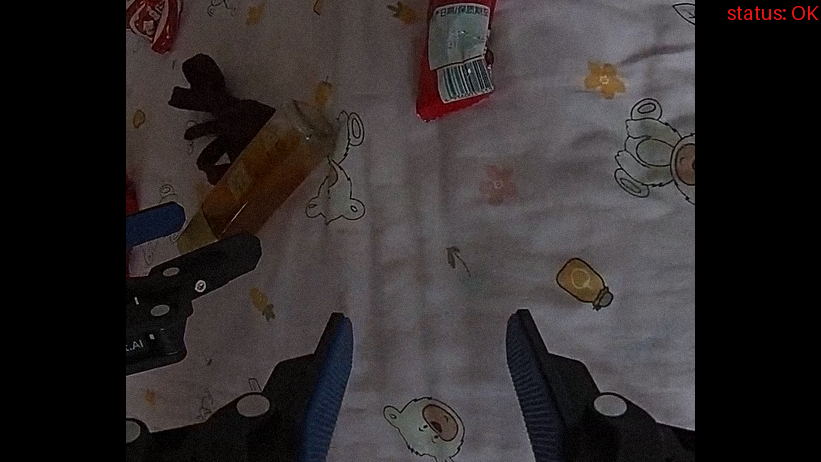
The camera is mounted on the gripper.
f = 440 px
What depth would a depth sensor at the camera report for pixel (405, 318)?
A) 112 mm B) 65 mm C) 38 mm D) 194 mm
D) 194 mm
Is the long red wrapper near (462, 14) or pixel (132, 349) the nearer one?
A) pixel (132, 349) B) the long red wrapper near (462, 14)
A) pixel (132, 349)
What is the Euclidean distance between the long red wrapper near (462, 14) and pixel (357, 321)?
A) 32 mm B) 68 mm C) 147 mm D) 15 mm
C) 147 mm
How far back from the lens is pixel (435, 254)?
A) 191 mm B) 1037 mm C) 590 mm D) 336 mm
A) 191 mm
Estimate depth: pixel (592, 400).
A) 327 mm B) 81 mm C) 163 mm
B) 81 mm
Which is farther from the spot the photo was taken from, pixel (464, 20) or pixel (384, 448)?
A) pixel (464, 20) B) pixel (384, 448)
B) pixel (384, 448)
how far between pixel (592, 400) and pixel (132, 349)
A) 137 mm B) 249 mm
A) 137 mm
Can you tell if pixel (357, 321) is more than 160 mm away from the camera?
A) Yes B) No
A) Yes
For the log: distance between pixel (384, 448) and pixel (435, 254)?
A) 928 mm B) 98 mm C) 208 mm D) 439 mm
B) 98 mm
